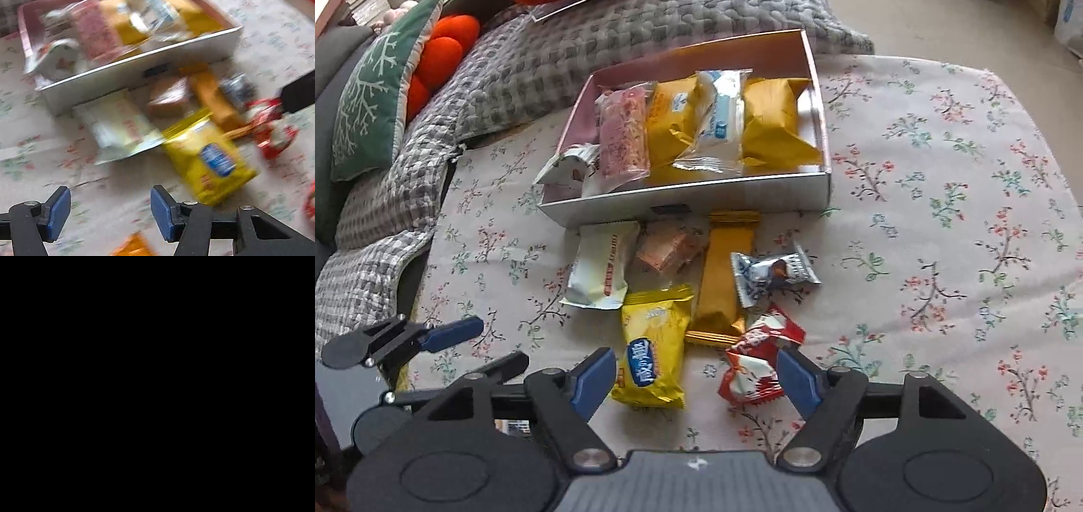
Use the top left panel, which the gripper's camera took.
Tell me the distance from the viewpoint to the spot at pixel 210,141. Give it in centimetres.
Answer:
23.2 cm.
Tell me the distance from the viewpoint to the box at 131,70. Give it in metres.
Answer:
0.267 m.
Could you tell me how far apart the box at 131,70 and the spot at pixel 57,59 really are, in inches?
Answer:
3.1 in.
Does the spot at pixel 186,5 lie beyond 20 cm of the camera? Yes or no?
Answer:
Yes.
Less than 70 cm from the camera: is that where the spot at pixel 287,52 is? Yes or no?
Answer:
Yes.
